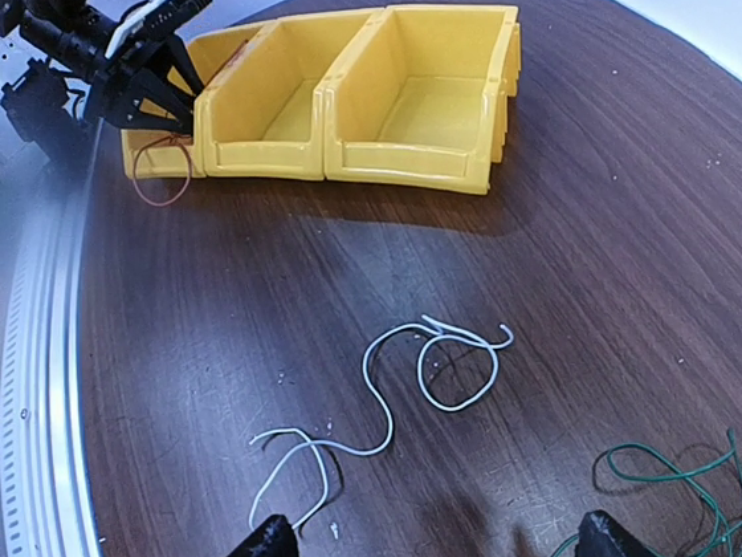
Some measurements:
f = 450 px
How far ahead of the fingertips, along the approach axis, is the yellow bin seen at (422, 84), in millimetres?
384 millimetres
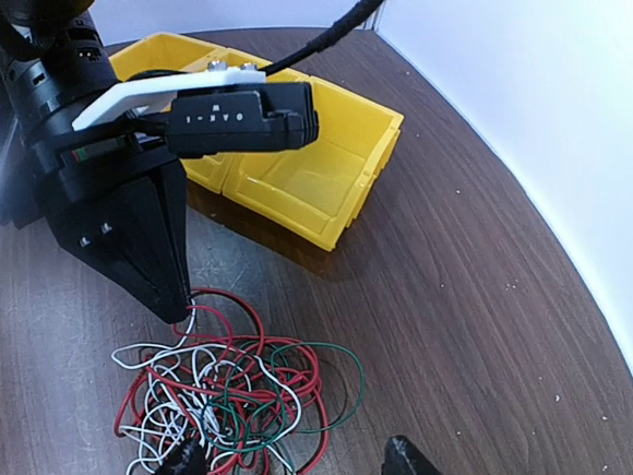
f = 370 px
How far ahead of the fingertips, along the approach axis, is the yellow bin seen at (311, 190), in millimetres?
337 millimetres
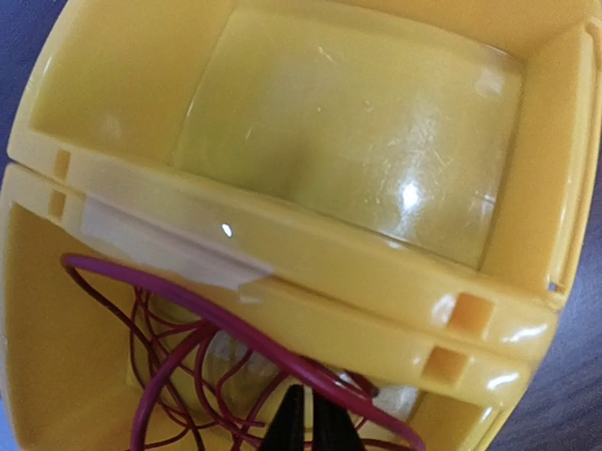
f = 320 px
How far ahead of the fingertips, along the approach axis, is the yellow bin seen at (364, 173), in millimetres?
58 millimetres
